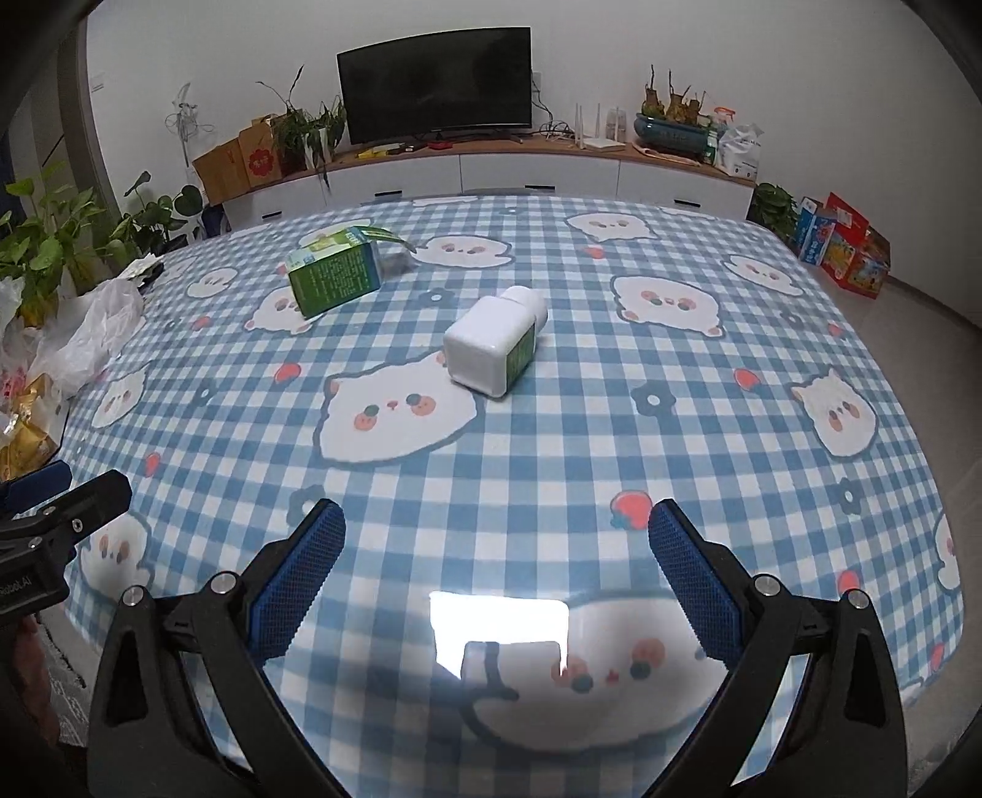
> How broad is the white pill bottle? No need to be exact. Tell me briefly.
Around 0.05 m across.
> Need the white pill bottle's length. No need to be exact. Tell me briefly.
0.08 m or so.
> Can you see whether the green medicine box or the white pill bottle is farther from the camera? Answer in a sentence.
The green medicine box is the more distant one.
